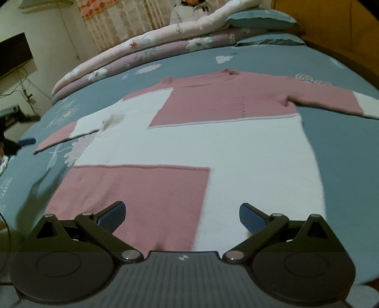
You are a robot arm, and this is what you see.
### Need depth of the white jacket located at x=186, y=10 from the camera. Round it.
1.17 m

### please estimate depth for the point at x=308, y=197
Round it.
0.15 m

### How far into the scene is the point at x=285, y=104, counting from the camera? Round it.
0.28 m

